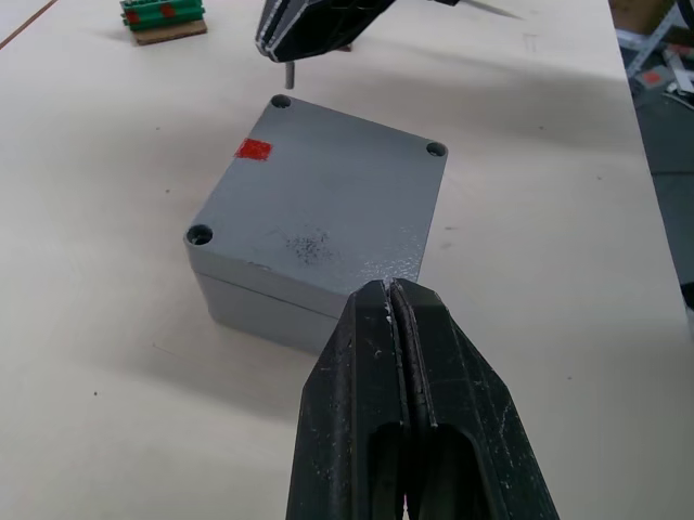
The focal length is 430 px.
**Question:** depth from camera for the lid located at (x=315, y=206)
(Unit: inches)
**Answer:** 5 in from the camera.

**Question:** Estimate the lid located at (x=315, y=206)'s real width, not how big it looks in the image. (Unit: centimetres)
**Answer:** That'd be about 7 cm.

